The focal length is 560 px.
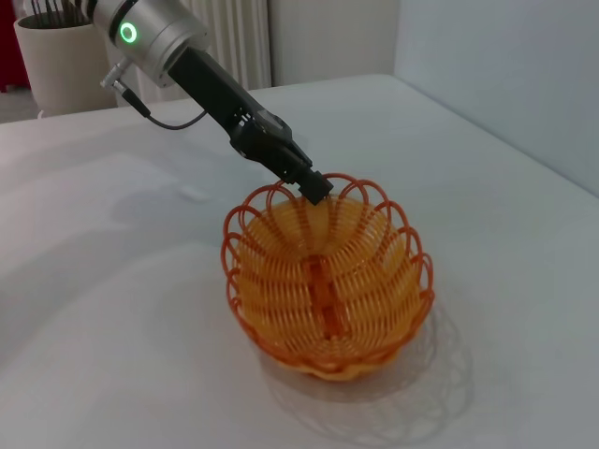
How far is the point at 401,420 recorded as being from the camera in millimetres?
300

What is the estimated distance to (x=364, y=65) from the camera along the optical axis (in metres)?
1.231

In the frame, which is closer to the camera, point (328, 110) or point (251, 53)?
point (328, 110)

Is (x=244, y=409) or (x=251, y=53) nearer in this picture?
(x=244, y=409)

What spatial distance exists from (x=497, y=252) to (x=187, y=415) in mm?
256

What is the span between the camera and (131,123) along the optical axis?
2.160 ft

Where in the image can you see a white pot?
(51, 48)

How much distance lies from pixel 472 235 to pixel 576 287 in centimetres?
8.6

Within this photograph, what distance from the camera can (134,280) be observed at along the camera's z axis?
406 mm

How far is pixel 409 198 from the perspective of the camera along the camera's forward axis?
0.502 m

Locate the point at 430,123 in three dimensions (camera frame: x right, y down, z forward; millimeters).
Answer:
(143, -117, 650)

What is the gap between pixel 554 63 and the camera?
1.736 feet

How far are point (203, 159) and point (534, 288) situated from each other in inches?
13.30

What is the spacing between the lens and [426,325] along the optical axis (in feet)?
1.189

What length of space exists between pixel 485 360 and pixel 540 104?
12.57 inches

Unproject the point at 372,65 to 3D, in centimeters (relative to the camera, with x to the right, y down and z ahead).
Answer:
(14.1, -33.8, 119.4)

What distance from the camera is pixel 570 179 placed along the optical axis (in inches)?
21.06

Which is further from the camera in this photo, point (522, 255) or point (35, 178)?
point (35, 178)
